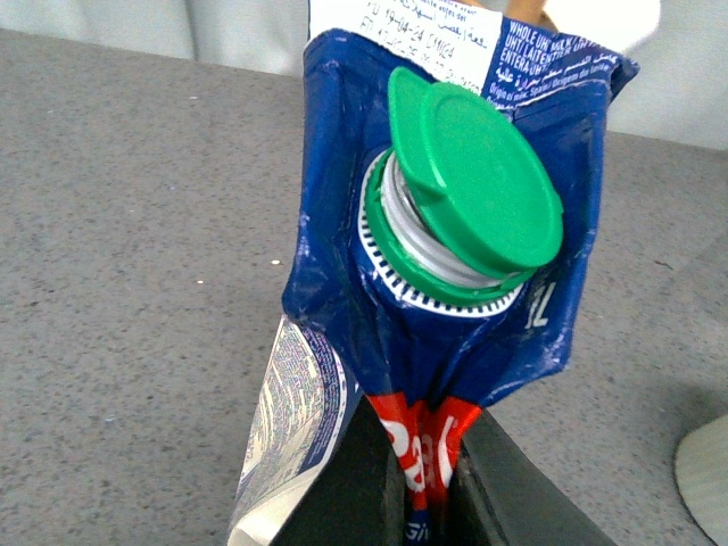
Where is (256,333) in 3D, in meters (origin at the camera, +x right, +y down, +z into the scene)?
(-0.067, 0.033, 0.285)

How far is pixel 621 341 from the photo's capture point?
31.9 cm

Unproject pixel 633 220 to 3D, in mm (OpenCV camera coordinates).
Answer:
(240, -54, 403)

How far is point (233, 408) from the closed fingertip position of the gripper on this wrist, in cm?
18.2

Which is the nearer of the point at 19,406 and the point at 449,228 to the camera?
the point at 449,228

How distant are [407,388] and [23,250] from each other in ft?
1.083

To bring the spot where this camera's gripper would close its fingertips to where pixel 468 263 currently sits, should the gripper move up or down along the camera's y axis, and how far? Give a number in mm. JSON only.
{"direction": "up", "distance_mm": 21}

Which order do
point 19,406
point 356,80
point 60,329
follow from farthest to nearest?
point 60,329, point 19,406, point 356,80

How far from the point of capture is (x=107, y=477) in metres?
0.226

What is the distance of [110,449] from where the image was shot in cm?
23.4

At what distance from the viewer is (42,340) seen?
0.868ft

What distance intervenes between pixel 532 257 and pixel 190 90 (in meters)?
0.457

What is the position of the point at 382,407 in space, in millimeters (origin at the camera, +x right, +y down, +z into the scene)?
(3, 19, 67)

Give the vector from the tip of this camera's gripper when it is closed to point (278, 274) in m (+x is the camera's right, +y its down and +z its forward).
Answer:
(-0.070, -0.022, 0.213)

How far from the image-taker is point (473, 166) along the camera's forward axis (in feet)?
0.206

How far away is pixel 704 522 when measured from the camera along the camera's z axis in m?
0.244

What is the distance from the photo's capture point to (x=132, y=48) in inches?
18.28

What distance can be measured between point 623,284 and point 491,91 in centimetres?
31.7

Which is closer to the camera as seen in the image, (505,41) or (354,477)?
(354,477)

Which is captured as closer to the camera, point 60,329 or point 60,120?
point 60,329

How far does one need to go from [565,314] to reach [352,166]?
0.040 m

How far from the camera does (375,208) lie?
0.223 feet

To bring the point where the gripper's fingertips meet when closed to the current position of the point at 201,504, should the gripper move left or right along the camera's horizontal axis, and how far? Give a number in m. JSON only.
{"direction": "left", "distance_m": 0.091}

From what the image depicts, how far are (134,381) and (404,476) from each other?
0.234m

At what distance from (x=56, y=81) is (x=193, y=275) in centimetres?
27.4

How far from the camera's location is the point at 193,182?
36.0 centimetres

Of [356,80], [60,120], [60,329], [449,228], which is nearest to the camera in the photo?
[449,228]
